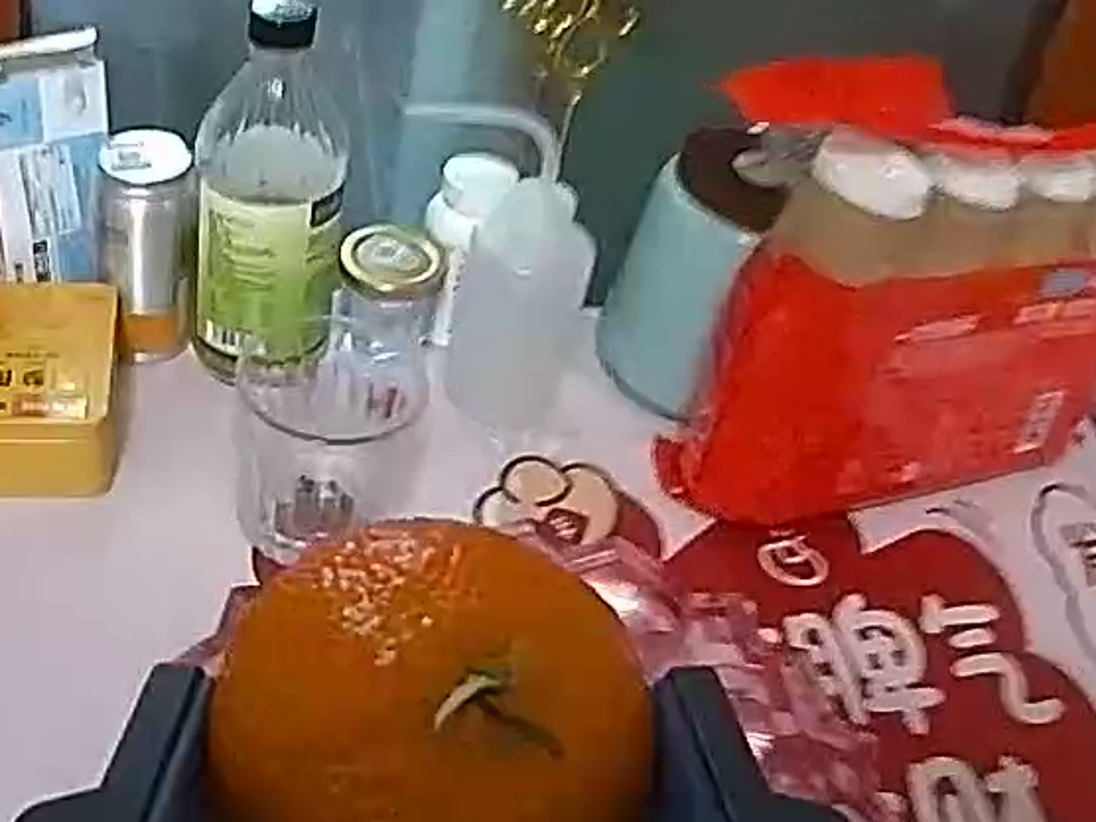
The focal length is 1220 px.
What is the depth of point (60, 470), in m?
0.535
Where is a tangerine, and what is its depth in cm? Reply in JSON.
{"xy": [426, 734], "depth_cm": 10.4}
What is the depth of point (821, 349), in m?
0.525
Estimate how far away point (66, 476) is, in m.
0.539
